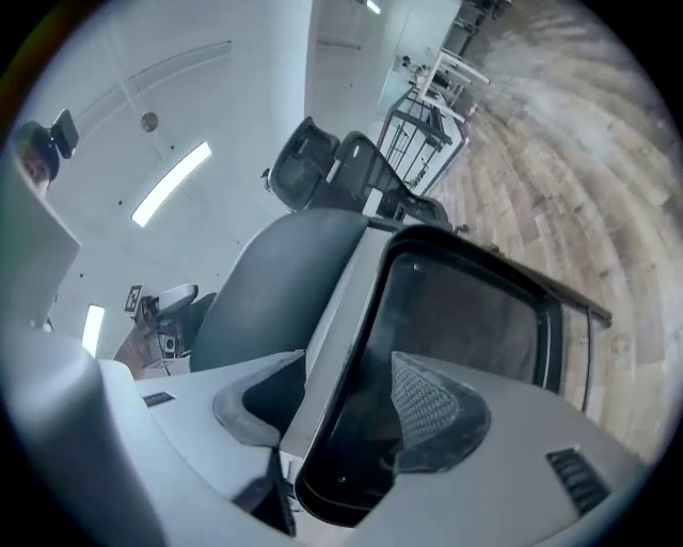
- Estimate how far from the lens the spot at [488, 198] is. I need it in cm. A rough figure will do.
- Around 87 cm
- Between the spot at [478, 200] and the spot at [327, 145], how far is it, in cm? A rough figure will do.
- Around 122 cm
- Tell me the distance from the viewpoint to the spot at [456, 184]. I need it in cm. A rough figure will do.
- Around 140 cm
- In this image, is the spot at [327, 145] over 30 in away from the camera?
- No
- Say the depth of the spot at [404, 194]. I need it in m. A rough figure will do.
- Around 0.72 m
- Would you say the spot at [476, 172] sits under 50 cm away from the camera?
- No
